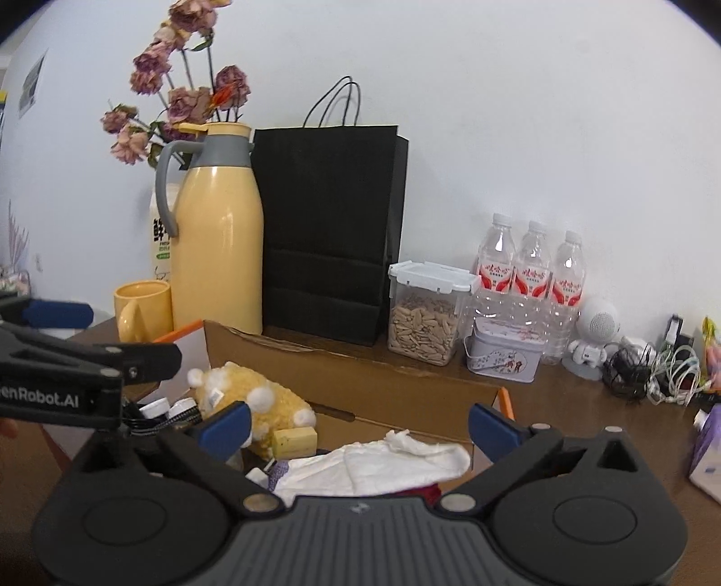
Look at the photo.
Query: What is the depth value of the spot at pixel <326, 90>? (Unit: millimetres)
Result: 503 mm
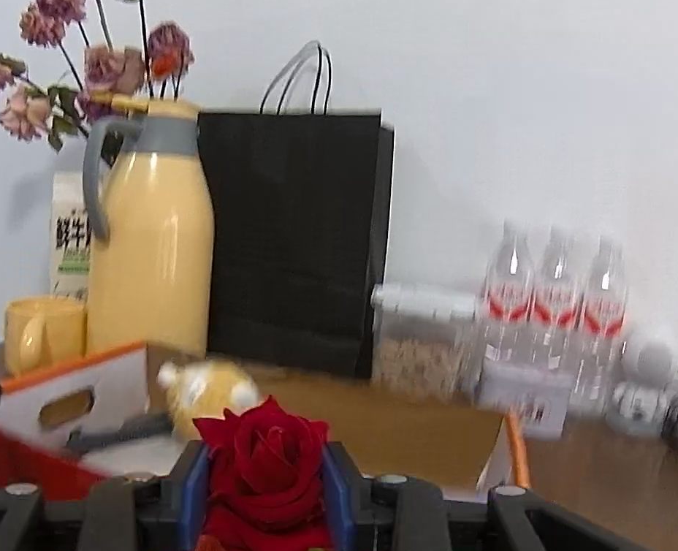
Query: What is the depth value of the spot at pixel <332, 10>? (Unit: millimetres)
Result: 713 mm
